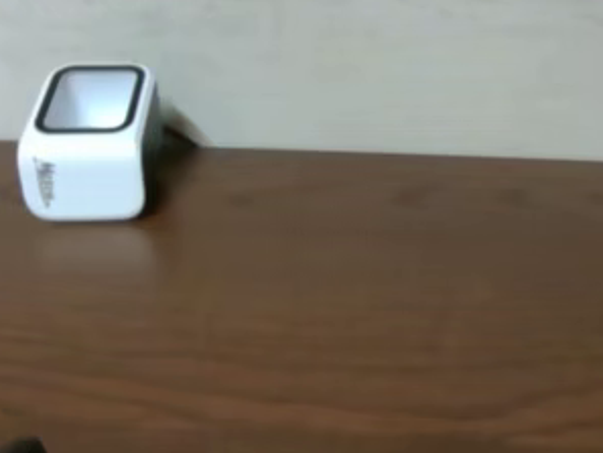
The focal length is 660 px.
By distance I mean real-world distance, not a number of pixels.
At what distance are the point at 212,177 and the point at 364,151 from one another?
5.50 inches

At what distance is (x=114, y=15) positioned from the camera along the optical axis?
58.4 centimetres

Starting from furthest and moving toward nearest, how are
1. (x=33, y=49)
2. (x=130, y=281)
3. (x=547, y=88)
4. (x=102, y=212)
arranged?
(x=33, y=49), (x=547, y=88), (x=102, y=212), (x=130, y=281)

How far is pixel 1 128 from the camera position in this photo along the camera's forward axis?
2.146 ft

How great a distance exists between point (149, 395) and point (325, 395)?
0.092 meters

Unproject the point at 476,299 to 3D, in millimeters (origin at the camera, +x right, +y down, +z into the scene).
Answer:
(111, 46, 408)

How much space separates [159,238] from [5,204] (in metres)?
0.143

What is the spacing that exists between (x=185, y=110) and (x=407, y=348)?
34.3cm

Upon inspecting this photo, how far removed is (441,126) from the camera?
585 mm

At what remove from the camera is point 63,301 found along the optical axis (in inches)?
16.83

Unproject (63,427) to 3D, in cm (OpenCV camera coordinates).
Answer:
(-11.5, 9.9, 33.4)

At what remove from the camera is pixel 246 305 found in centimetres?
41.3

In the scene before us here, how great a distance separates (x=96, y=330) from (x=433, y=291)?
20.6 cm

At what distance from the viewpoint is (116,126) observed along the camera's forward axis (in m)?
0.495

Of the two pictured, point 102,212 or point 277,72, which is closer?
point 102,212

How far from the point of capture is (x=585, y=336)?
37.0 cm

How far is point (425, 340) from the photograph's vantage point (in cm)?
37.6

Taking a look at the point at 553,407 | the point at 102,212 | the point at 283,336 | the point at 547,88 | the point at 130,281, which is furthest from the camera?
the point at 547,88

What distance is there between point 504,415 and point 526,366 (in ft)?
0.133

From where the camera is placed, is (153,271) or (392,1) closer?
(153,271)

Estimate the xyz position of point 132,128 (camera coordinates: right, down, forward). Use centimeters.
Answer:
(-11.8, -6.9, 49.0)

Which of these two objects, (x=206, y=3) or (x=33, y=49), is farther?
(x=33, y=49)

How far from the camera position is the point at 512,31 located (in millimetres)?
535
